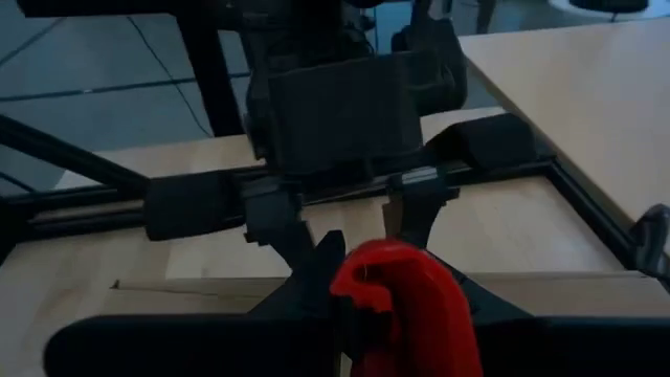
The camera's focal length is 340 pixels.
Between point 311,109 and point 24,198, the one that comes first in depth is point 311,109.
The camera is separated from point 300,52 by 6.3in.
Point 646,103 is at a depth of 23.2in.
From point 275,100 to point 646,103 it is 29.3in.
